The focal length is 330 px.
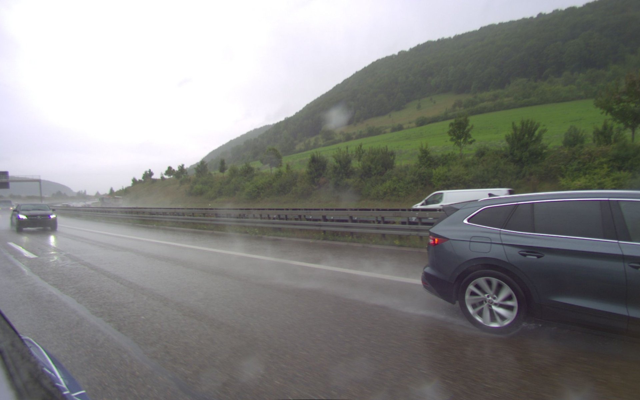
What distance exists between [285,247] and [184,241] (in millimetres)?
4701

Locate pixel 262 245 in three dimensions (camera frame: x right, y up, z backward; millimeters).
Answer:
(-2372, -2059, -15115)

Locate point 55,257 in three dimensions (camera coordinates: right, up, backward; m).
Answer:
(-7.65, -1.67, -9.80)

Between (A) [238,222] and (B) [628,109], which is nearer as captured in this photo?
(A) [238,222]

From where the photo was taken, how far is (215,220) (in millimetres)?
17710

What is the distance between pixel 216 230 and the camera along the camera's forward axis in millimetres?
17927

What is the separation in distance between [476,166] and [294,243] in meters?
26.5

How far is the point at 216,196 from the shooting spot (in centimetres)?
6478

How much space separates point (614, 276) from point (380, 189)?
35.4 metres

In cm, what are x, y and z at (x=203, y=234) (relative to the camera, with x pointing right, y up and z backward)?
(-621, -195, -1856)

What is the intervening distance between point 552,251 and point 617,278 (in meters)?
0.55

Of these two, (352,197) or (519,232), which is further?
(352,197)

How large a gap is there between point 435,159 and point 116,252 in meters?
34.2

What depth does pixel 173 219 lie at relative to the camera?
835 inches

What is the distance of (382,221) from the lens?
1298 cm

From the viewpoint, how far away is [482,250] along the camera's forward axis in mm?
3804

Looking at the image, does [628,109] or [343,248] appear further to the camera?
[628,109]

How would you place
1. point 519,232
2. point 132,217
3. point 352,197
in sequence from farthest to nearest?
point 352,197
point 132,217
point 519,232

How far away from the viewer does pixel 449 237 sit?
13.5 feet

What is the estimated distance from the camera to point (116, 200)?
74.3m

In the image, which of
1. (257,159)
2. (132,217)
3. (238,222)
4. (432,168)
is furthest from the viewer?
(257,159)

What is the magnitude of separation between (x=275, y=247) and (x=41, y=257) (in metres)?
8.00

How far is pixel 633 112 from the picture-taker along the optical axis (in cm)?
2764
